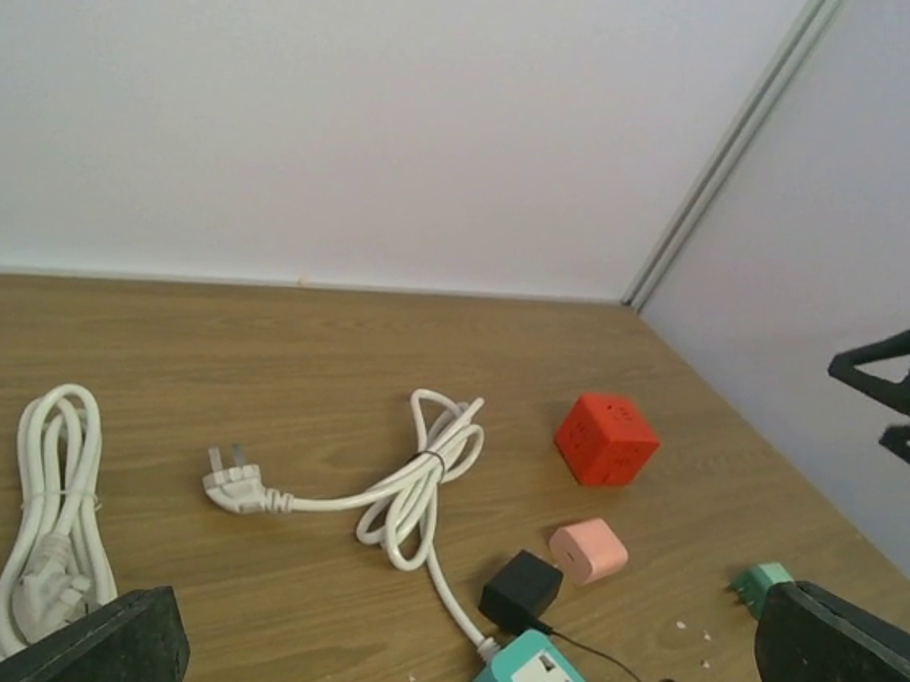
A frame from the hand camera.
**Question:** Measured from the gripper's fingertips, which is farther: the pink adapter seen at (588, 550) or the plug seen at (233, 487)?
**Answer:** The pink adapter

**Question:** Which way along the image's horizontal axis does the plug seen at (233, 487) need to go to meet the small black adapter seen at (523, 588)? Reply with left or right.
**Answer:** Right

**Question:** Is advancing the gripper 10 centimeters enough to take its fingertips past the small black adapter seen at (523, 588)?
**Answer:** No

